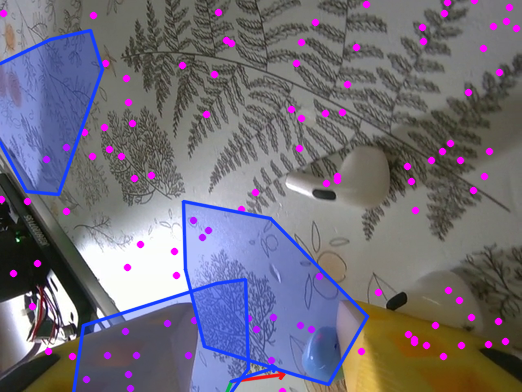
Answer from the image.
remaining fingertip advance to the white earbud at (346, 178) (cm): 0.6
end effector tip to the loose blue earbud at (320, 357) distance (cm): 2.8
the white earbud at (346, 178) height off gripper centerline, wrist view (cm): up: 4.1
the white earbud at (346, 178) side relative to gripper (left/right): right
